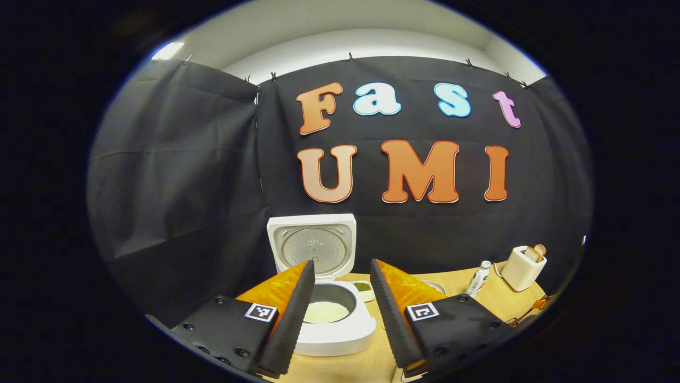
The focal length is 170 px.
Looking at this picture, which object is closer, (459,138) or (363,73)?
(459,138)

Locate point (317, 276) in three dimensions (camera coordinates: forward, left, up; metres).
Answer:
(0.483, 0.067, -0.304)

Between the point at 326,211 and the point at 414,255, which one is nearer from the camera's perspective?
the point at 414,255

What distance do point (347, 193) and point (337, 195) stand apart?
0.054 meters

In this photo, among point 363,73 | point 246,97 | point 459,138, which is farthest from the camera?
point 246,97

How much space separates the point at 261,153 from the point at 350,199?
2.051ft

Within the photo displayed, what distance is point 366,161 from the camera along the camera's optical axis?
0.737m

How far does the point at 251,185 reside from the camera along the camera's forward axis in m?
0.878

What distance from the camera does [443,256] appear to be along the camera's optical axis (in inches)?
24.56

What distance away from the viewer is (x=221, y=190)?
0.681 m

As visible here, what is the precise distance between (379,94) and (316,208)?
0.733 m

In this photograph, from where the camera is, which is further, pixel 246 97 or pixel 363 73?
pixel 246 97

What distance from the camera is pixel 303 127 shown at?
851 millimetres

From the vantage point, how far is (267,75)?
2.856ft

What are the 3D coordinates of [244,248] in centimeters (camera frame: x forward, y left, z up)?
(76.9, 50.9, -33.4)

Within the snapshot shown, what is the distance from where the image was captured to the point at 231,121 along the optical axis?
2.399ft

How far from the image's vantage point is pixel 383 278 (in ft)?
0.351

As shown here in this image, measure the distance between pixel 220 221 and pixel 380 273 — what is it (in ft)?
2.649

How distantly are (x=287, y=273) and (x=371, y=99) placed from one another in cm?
84.2

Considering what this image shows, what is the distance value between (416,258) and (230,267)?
91.6 cm

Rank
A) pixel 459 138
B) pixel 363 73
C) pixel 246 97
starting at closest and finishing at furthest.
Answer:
pixel 459 138, pixel 363 73, pixel 246 97

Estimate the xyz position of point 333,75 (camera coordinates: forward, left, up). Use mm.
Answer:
(751, 30, 767)

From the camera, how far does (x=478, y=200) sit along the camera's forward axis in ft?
1.796
